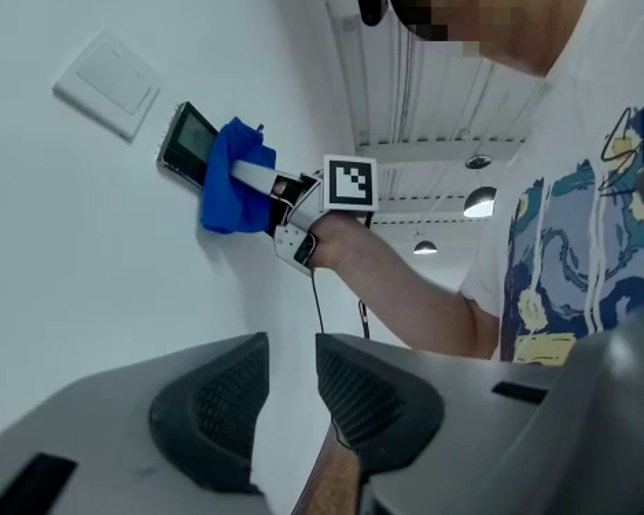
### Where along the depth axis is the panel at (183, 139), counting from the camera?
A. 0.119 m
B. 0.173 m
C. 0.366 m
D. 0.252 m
B.

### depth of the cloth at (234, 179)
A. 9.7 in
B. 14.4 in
A.

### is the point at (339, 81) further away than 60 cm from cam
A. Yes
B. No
A.

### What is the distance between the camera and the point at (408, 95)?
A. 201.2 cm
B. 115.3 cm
B.

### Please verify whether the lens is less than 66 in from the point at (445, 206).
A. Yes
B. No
B.

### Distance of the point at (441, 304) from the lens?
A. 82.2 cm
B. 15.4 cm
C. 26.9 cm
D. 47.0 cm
C.

